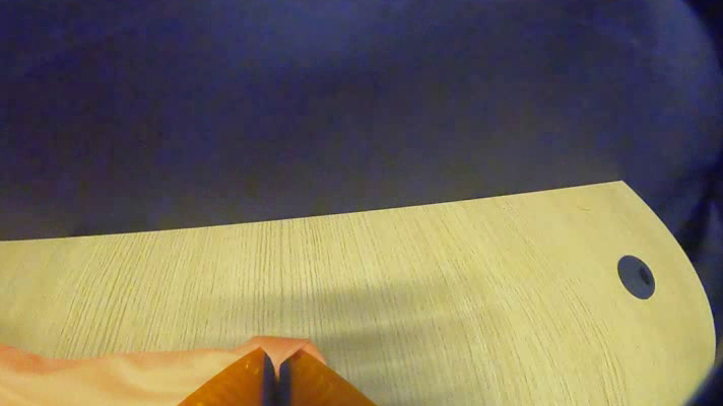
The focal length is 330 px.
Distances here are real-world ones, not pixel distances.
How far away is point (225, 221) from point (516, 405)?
270 mm

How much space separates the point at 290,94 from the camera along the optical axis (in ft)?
0.656

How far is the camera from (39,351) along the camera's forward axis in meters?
0.123

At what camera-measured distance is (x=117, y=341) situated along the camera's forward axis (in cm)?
15.3

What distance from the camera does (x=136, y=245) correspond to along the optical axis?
235mm

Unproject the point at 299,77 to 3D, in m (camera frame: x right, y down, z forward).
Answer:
(-0.036, -0.092, 0.193)

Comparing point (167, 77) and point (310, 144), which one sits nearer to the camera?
point (167, 77)

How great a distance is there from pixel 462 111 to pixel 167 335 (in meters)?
0.278

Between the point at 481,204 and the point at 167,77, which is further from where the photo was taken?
the point at 481,204

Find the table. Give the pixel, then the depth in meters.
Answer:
[440,297], 0.210 meters

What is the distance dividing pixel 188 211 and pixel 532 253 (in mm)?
293

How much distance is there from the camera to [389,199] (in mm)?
280

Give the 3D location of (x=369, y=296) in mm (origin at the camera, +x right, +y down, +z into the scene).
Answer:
(7, 70, 210)

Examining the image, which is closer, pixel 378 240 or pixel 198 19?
pixel 198 19

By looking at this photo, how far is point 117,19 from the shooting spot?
0.129m

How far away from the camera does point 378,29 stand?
18.2 cm

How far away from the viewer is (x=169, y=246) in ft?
0.780

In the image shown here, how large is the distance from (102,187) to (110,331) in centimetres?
13.6
